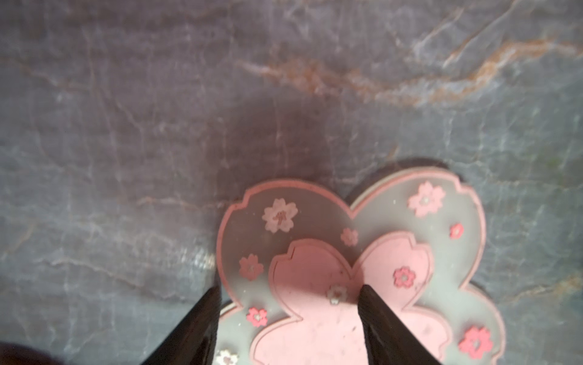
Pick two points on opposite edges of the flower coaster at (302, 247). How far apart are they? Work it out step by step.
Actual span ~ 12.5 cm
Edge pixels: (217, 266), (477, 266)
Apparent span = 477 - 217 = 260 px
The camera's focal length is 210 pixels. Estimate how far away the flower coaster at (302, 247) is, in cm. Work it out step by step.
Distance from the camera = focal length * actual span / apparent span = 210 * 12.5 / 260 = 10.1 cm
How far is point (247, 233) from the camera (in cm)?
9.2
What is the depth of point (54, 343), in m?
0.098
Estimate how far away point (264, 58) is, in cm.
7.9
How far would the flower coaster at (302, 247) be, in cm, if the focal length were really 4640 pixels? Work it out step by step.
Distance from the camera = focal length * actual span / apparent span = 4640 * 12.5 / 260 = 223.1 cm
